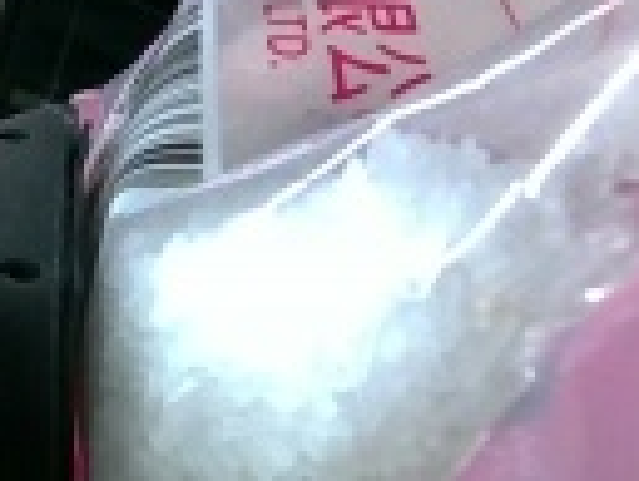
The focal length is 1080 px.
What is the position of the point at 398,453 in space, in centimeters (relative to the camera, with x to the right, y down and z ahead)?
(0.5, 1.3, 6.9)

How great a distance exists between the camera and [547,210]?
66mm

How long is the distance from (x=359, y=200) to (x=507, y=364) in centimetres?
1.4

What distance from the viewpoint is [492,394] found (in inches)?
2.58

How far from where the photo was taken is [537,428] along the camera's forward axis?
65 millimetres

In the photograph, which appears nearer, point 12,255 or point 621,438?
point 621,438

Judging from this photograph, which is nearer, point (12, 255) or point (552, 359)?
point (552, 359)

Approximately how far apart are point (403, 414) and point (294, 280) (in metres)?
0.012

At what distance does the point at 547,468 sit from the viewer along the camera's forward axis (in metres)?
0.065

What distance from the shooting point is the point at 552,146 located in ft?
0.219

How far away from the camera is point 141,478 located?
7.9cm

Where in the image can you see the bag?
(601,32)

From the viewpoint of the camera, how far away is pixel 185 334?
0.257 ft

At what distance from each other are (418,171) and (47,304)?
0.107 feet

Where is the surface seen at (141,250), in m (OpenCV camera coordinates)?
(-0.014, 0.001, 0.082)

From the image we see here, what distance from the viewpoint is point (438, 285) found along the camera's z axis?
0.068 meters

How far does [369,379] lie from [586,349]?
0.014 m
